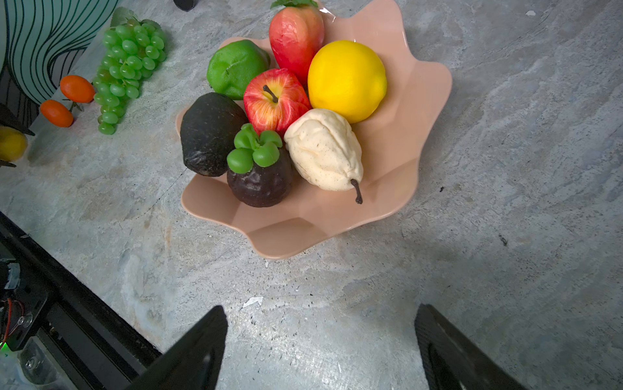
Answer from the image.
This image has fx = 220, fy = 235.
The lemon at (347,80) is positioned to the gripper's right.
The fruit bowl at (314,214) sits 8 inches from the camera.
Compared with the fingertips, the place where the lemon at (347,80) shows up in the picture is higher.
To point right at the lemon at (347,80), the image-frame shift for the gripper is up.
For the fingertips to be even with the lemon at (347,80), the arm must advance 6 inches.
